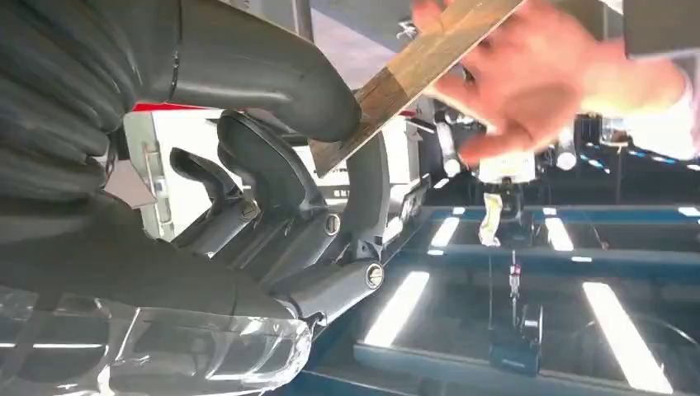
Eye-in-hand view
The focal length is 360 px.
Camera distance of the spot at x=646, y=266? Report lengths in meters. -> 3.80 meters
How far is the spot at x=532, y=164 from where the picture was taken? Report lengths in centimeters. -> 190 centimeters
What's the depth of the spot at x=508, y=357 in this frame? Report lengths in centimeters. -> 201 centimeters
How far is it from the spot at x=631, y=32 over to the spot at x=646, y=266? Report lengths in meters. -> 4.76 meters
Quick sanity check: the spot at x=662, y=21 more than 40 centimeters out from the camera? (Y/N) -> N
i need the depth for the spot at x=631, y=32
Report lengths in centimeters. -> 21 centimeters
